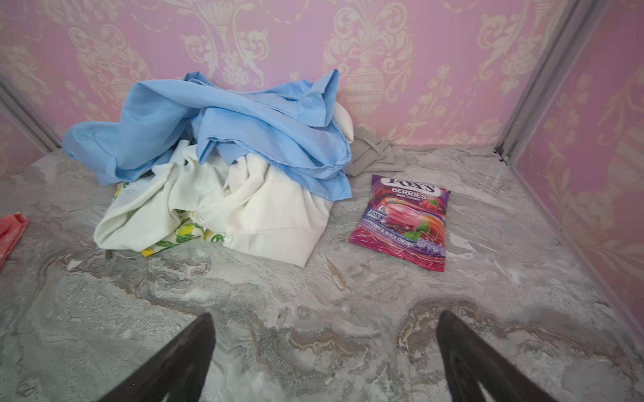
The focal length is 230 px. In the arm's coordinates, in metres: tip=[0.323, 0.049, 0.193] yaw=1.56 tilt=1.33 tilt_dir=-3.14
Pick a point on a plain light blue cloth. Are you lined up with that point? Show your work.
Plain light blue cloth: at (278, 123)
Going straight down, the gripper lands: below the picture
Error right in the picture: about -0.065 m
Error up in the picture: about 0.286 m
Picture right, in the arm's axes = (cos(yaw), sin(yaw)) = (cos(1.56), sin(1.56)) = (0.011, 1.000)
Picture up, in the arm's axes = (-sin(yaw), cos(yaw)) = (-1.000, 0.011)
Move = error right * picture right + error up * picture up = -0.065 * (0.011, 1.000) + 0.286 * (-1.000, 0.011) = (-0.287, -0.062) m
Goal = tip + move = (0.323, 0.049) + (-0.287, -0.062) = (0.036, -0.013) m
Length of the move = sqrt((-0.287)^2 + (-0.062)^2) = 0.294 m
Lined up (within 0.02 m)? 0.294 >= 0.02, so no
